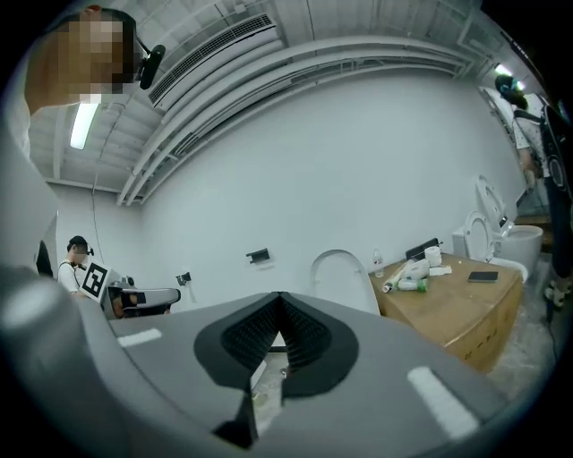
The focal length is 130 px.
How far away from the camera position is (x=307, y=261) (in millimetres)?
1061

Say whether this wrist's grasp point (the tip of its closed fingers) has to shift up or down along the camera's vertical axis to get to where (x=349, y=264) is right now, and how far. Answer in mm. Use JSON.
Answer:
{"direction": "down", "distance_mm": 169}

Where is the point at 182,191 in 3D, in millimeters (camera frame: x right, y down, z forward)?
(-1310, -452, 1462)

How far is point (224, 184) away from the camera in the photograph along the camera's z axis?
1.279m

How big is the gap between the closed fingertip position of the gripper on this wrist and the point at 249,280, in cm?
123.1

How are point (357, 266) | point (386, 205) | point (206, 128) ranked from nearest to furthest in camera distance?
point (357, 266), point (386, 205), point (206, 128)

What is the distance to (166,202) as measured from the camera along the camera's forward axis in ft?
5.120

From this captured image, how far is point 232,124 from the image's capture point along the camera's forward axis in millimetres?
1183

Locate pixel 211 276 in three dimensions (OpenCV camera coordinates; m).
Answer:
(-0.798, 0.546, 1.331)

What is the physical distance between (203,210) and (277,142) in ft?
3.433

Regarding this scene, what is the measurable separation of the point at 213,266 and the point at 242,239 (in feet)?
1.599

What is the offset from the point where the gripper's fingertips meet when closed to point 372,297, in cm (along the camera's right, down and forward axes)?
(50.1, 34.5, 53.0)

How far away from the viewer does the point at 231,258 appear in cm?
125.6

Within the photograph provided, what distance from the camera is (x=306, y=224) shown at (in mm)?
1062

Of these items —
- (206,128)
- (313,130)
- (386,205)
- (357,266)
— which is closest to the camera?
(357,266)

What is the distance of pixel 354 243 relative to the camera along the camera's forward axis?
959mm

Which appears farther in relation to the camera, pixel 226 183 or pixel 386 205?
pixel 226 183

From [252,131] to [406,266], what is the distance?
173.6cm

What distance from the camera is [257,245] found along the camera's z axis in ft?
3.870

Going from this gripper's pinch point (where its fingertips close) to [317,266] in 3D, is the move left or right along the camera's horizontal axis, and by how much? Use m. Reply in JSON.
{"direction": "right", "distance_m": 0.214}

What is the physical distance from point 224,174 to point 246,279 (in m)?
1.076

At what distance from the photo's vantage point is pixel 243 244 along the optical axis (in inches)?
47.98

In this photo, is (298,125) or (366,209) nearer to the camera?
(366,209)

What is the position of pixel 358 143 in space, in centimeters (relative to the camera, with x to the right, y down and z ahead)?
(61.8, -70.0, 94.4)

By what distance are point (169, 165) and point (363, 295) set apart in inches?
102.05

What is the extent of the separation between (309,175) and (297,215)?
33.9 cm
